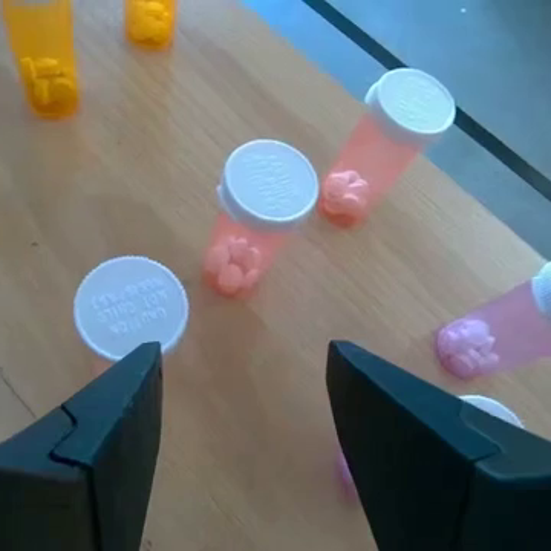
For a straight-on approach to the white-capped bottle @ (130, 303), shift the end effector 28mm left and 10mm up.
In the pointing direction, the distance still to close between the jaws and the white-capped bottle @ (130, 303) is 8mm.
